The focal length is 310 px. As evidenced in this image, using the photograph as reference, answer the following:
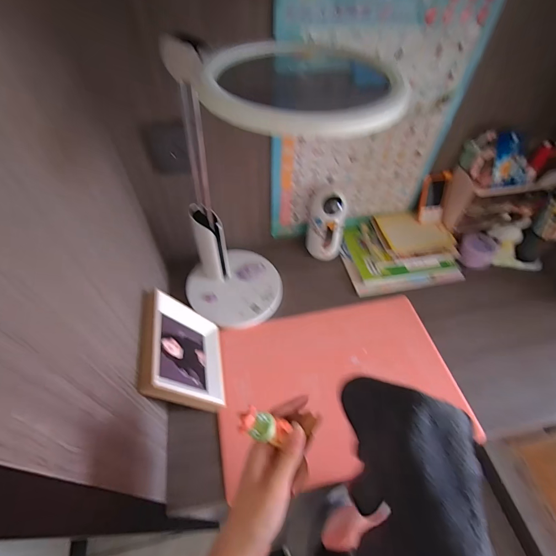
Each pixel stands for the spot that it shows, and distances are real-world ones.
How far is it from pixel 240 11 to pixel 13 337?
1.647 ft

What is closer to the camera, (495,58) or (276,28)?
(276,28)

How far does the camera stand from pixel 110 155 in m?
0.508

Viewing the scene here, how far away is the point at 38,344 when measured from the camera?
256mm

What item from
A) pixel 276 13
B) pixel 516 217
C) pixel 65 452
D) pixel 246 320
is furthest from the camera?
pixel 516 217

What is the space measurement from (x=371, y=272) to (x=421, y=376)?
0.888ft

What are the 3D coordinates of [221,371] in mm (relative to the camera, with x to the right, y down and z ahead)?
(-109, 181, 604)

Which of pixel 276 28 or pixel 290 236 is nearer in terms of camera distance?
pixel 276 28

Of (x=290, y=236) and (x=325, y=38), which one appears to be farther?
(x=290, y=236)

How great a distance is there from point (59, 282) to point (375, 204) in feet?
2.336

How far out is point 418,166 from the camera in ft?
2.393

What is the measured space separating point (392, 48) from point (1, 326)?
642 mm

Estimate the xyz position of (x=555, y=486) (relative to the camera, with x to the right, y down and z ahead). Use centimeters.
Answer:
(75.8, 57.1, 82.9)

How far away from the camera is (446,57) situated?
0.560 metres

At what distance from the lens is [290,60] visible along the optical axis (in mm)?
521

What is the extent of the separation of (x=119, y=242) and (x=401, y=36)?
1.831ft

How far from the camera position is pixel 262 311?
0.695 metres

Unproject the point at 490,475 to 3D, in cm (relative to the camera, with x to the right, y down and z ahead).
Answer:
(73.8, 68.9, 106.2)

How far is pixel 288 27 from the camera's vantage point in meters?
0.486

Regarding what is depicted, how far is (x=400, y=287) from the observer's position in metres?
0.759

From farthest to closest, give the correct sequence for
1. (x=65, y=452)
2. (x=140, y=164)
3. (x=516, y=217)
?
(x=516, y=217) > (x=140, y=164) > (x=65, y=452)

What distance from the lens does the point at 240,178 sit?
680 mm

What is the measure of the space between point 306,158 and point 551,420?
923mm
